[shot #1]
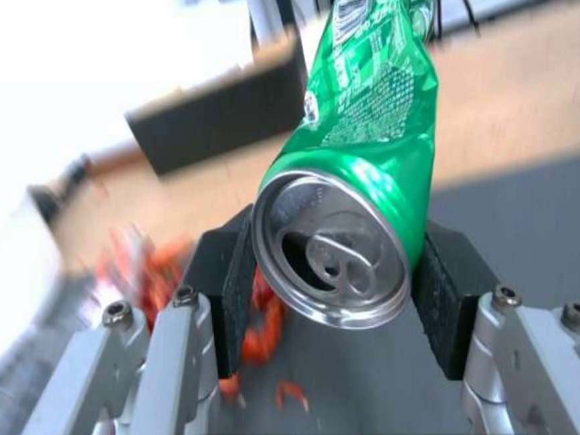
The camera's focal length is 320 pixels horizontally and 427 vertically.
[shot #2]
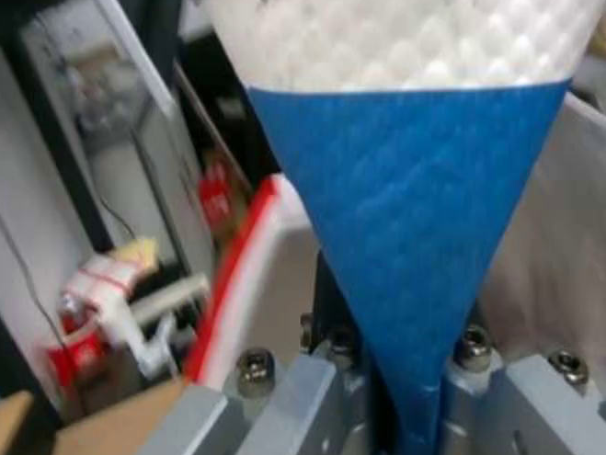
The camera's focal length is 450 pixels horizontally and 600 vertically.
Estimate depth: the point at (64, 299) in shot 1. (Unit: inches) about 12.9 in
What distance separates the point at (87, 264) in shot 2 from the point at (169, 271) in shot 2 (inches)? about 8.8 in
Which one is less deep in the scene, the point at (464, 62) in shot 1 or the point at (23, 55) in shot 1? the point at (464, 62) in shot 1
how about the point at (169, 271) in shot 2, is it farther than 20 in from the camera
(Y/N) Y
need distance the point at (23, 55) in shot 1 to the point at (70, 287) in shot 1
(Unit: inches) about 13.3 in
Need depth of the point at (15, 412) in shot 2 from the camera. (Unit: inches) about 24.9 in
